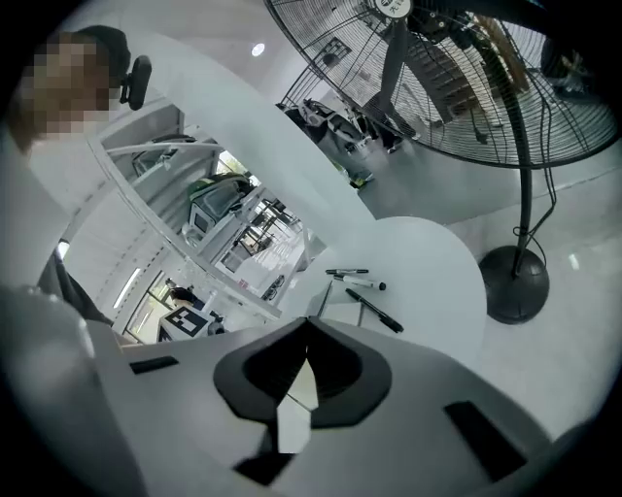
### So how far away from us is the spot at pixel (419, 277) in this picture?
21.4 cm

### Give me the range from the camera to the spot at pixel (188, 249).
44.7 cm

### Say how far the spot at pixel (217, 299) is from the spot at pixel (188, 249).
155.9 cm

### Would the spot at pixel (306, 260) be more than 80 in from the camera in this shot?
no

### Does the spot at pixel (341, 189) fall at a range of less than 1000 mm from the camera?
yes

